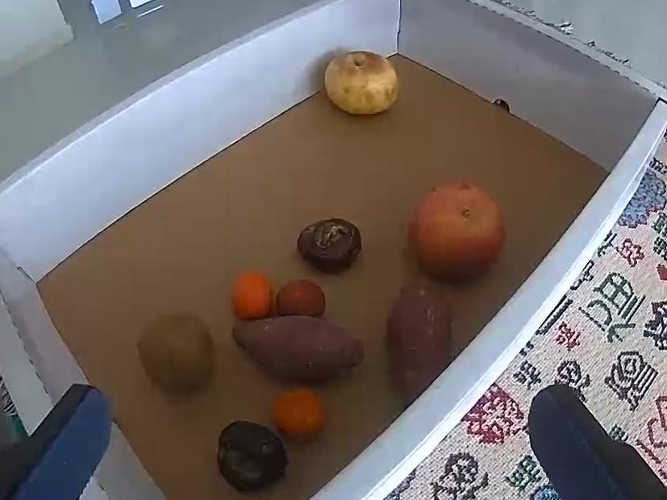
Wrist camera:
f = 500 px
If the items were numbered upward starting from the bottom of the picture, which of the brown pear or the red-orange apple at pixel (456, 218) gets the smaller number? the brown pear
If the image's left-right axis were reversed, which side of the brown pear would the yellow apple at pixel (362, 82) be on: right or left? left
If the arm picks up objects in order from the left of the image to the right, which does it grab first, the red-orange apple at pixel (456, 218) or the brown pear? the brown pear
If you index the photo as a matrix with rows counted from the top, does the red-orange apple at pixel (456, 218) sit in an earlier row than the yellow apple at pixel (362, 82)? no
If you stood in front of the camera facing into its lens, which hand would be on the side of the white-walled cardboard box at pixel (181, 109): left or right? right
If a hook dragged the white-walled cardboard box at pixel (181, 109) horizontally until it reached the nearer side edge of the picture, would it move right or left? left
